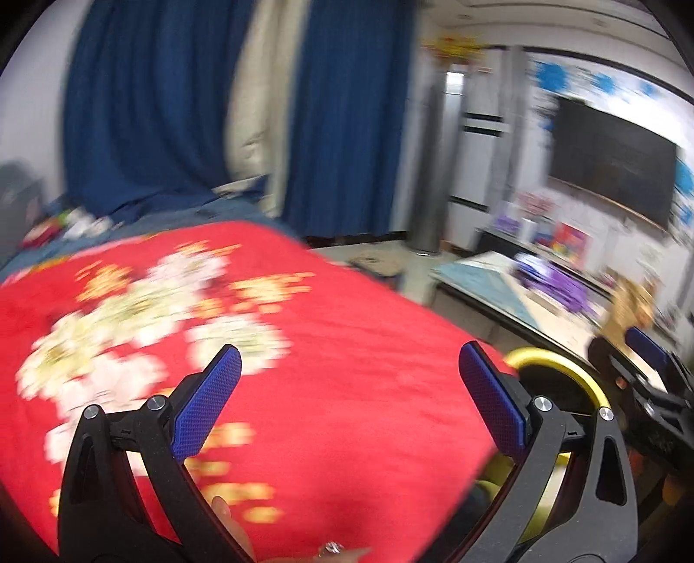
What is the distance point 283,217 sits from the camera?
187.8 cm

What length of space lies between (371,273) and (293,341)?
1.09 metres

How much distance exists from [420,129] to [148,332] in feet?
8.67

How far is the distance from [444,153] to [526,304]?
174.5 cm

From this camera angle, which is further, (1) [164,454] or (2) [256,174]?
(2) [256,174]

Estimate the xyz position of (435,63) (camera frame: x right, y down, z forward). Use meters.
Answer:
(0.896, -2.150, 1.955)

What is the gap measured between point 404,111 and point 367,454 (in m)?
2.39

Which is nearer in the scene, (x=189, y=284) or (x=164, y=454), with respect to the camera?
(x=164, y=454)

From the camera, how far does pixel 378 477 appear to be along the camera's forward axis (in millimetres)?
161

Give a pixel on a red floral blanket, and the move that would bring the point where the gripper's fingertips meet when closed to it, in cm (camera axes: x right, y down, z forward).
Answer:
(304, 368), offset (-4.4, 6.2, 13.4)

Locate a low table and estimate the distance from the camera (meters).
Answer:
(499, 281), 0.958 meters

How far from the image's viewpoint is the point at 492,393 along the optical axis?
76mm

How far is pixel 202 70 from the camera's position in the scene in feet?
3.46

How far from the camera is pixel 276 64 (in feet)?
4.13

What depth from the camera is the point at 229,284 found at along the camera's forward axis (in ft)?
1.28

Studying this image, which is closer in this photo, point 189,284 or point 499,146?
point 189,284

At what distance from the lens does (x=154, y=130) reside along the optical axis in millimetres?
1080

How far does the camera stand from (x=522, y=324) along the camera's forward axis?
69.0 cm

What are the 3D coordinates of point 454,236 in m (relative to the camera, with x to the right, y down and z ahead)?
(1.085, -0.398, 2.526)
